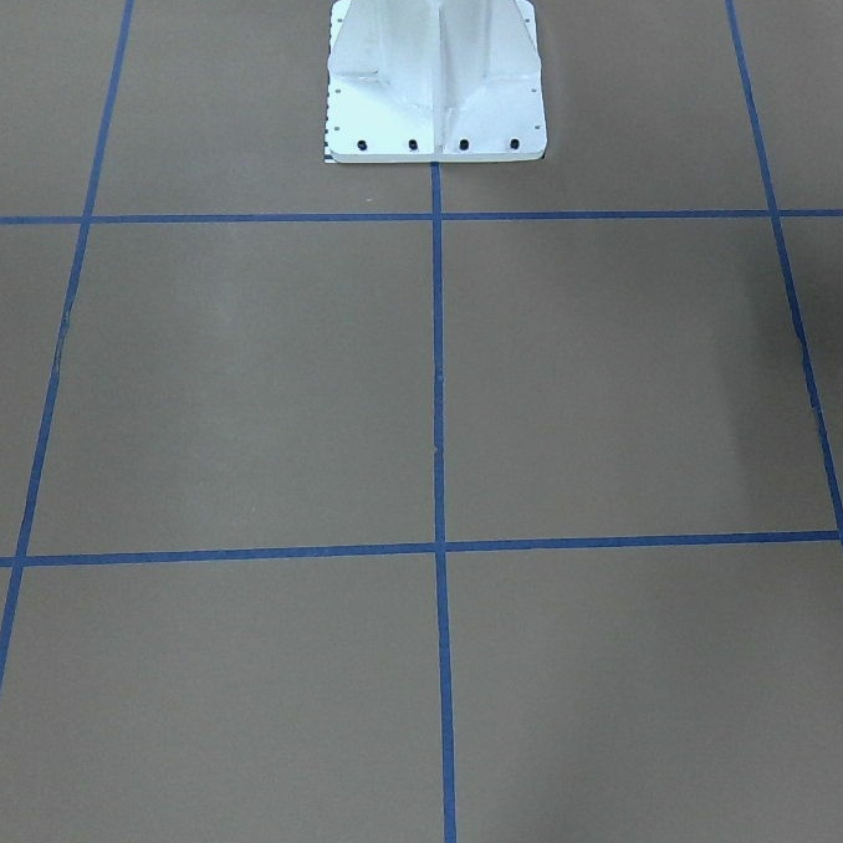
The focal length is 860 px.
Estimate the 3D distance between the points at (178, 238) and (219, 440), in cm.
26.0
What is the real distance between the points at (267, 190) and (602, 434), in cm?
48.8
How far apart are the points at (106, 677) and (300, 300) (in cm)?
42.5
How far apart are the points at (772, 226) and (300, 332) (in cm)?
56.3
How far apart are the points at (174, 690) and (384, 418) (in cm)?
32.4
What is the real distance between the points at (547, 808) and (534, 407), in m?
0.389
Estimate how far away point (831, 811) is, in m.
0.748
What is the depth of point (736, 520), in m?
0.860
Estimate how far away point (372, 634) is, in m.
0.799
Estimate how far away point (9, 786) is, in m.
0.730
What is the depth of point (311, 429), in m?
0.880
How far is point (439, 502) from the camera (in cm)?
85.2
